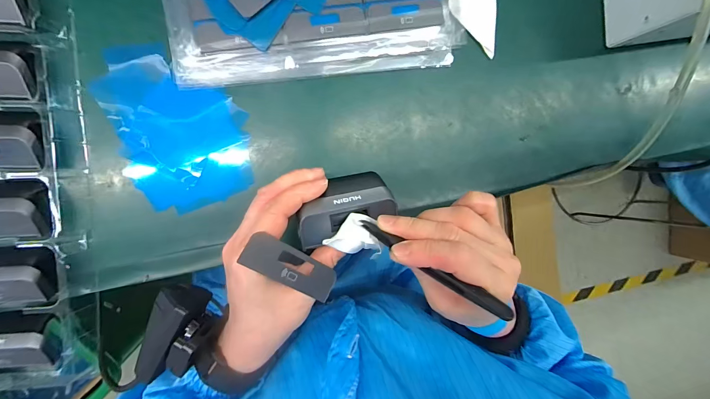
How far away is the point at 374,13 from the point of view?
286 millimetres

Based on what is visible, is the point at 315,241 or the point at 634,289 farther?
the point at 634,289

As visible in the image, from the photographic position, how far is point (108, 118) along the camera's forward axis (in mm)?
278

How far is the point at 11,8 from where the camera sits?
0.804 ft

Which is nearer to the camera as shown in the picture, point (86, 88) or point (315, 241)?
point (315, 241)

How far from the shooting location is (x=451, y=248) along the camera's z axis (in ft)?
0.588

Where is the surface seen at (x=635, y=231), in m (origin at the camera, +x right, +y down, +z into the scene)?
(1.004, 0.116, 1.110)

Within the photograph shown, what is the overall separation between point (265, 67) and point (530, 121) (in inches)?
11.00

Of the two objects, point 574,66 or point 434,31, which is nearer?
point 434,31

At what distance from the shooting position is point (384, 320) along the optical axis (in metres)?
0.275

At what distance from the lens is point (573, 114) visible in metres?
0.344

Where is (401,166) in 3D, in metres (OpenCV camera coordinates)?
(0.048, -0.034, 0.320)

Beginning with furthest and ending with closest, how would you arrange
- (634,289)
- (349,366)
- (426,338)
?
(634,289) → (426,338) → (349,366)

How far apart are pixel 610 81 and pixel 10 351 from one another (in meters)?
0.635

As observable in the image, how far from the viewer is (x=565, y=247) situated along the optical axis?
1.178m

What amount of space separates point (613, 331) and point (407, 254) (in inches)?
64.44

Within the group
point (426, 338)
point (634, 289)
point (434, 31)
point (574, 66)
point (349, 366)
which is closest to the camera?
point (349, 366)

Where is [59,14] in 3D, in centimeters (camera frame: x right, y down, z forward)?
(-25.1, -15.7, 26.3)

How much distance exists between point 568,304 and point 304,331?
135.2cm

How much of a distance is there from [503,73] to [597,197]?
122.7 cm

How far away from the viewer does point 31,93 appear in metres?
0.254

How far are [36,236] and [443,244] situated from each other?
34.3 cm

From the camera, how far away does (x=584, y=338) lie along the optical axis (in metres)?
1.371
